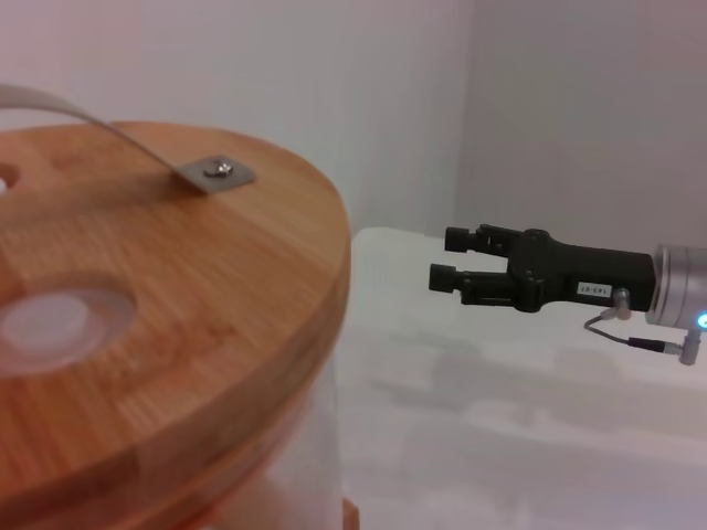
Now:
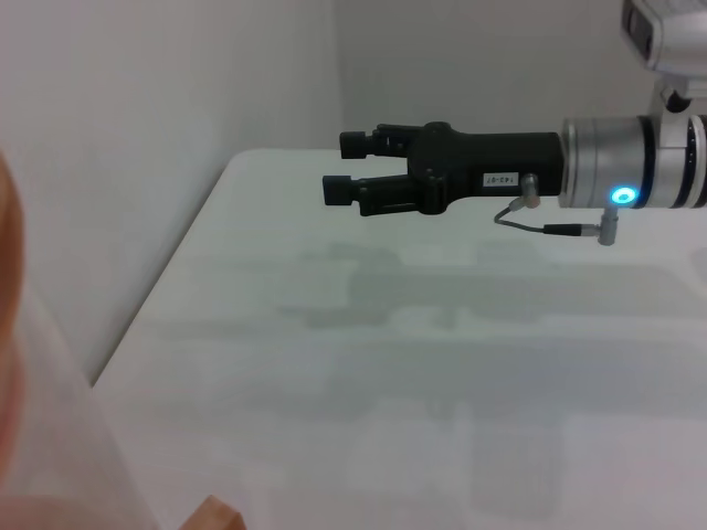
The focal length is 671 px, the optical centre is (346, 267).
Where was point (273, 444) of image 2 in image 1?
[349, 501]
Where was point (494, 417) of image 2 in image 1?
[561, 514]
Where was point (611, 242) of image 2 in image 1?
[691, 362]
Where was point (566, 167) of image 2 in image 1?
[657, 287]
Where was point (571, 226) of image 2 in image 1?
[655, 342]
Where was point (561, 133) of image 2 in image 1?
[655, 255]
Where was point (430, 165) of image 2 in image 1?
[529, 267]
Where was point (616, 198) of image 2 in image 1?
[702, 322]
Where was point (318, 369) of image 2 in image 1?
[397, 440]
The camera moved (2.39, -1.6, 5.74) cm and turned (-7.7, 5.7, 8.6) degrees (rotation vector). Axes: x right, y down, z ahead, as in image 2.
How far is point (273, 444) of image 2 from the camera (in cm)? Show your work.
Same point in image 1: (349, 501)
Lens distortion: small
Corrected for the turn = (349, 501) rotated by (7.7, -5.7, -8.6) degrees = (311, 406)
Shift in x = 311 - 273 = 38 px
Pixels from centre = 311 - 346 = -35 px
Depth = (focal length × move right - pixels from centre × move ahead) / shift = (671 × 2.39 - (-35) × 5.74) / 38 = (1603.69 - (-200.9)) / 38 = 1804.59 / 38 = 47.5 cm
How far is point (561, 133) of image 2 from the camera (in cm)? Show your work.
Same point in image 1: (655, 255)
Lens distortion: small
Corrected for the turn = (655, 255) rotated by (7.7, -5.7, -8.6) degrees = (570, 126)
Shift in x = 570 - 561 = 9 px, too small to triangulate
Depth ≈ 44.8 cm
